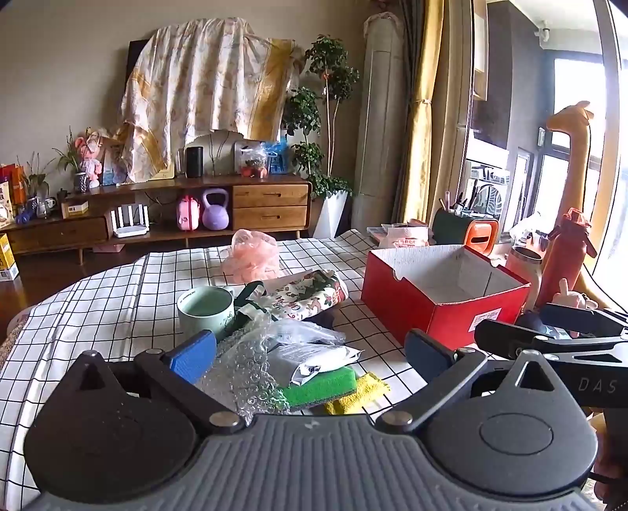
point 244,33 distance from viewpoint: 1.5 m
range offset point 379,147 behind point 438,285: 1.2 m
point 369,165 camera distance: 1.9 m
point 255,254 depth estimate: 0.6 m
camera proximity point 187,76 vs point 357,409: Point 357,409
point 369,165–point 357,409 distance: 1.8 m
distance between point 255,254 and point 187,76: 1.6 m
point 379,147 / point 244,33 distance: 1.2 m
